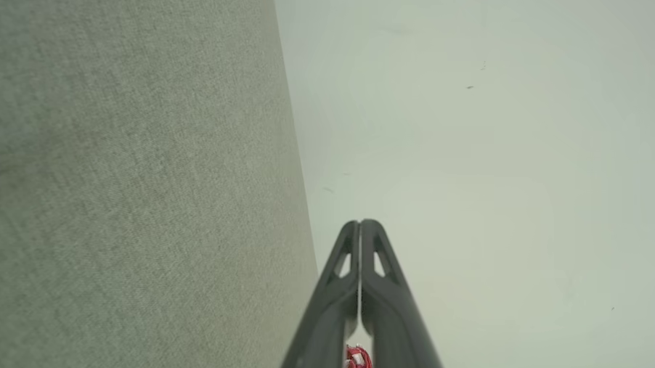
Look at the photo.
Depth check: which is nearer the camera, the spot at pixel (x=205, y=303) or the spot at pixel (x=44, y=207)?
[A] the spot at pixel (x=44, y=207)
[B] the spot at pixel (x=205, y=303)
[A] the spot at pixel (x=44, y=207)
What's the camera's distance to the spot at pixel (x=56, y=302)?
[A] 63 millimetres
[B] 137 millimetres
[B] 137 millimetres
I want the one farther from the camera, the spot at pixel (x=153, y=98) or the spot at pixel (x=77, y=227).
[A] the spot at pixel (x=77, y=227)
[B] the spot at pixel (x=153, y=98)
[B] the spot at pixel (x=153, y=98)
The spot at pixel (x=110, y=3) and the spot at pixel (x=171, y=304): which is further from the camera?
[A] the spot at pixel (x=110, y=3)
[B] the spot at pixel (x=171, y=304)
[B] the spot at pixel (x=171, y=304)
